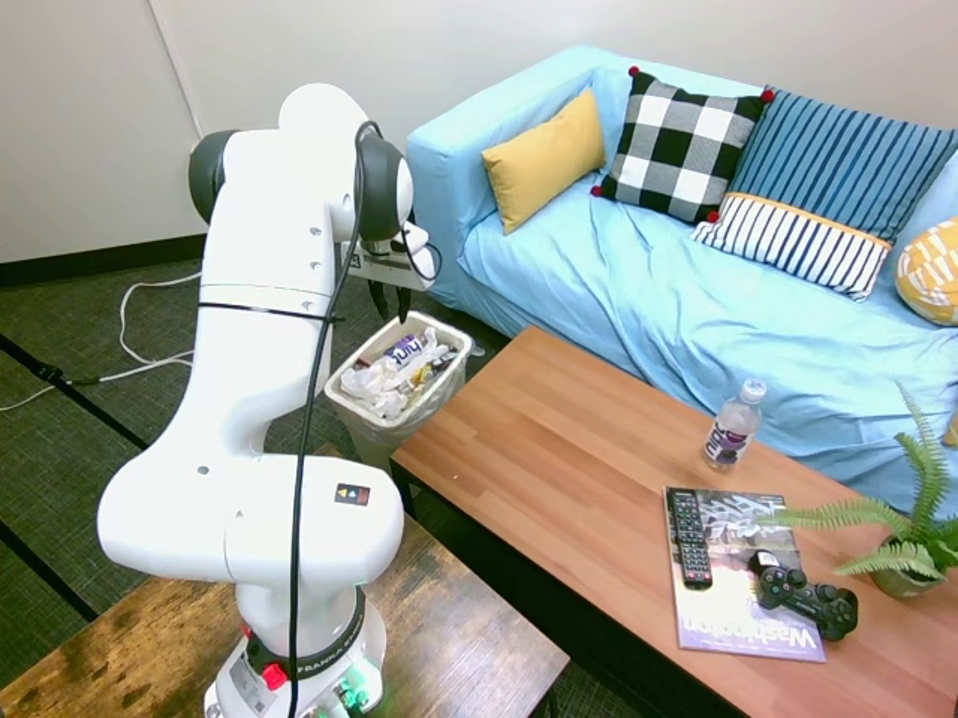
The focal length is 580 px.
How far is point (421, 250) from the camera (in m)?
1.081
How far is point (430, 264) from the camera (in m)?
1.100
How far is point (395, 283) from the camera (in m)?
1.134
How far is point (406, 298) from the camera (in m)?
1.169
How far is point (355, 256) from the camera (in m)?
1.150
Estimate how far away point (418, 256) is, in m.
1.077
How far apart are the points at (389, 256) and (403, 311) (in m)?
0.127
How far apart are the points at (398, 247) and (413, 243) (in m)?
0.029
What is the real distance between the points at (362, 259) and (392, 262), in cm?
7.3
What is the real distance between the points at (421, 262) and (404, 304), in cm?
12.5
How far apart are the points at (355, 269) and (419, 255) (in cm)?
16.3
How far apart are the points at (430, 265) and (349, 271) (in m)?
0.186
